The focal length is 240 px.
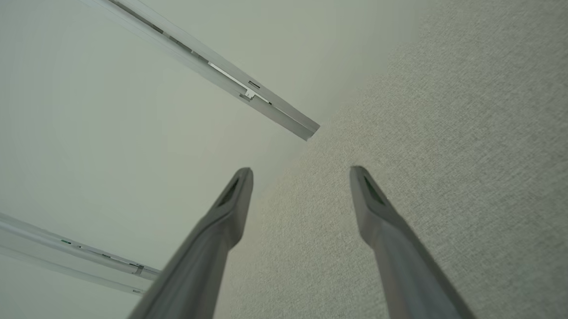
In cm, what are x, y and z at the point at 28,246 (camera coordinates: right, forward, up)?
(-105.5, 99.5, -35.8)

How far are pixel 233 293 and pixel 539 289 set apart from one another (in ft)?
1.265

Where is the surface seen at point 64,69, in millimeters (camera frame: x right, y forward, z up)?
(-635, 695, 260)

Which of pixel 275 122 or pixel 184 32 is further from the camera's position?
pixel 275 122

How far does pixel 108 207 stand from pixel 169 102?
56.1cm

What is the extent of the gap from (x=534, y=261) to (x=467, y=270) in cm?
3.5

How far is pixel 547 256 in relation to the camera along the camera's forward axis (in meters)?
0.118

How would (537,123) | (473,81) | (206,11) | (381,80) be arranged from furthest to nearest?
(206,11) → (381,80) → (473,81) → (537,123)

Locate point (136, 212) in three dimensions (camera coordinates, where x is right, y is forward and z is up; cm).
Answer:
(-59.5, 100.3, -21.4)

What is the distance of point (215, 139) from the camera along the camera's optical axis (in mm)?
824

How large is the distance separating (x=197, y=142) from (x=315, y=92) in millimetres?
426

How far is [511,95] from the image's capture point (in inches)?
6.68

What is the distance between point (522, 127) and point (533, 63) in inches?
2.23

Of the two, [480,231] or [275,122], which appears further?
[275,122]

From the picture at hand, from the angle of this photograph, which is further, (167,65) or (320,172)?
(167,65)

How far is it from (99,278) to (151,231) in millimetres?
311

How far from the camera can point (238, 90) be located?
0.735 meters

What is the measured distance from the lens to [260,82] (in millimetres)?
711

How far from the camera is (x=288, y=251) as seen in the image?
316 millimetres

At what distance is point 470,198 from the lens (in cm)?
16.3

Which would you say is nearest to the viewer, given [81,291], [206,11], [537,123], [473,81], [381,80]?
[537,123]

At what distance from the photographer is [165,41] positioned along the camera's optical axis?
0.661 meters

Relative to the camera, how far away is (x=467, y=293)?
5.57 inches
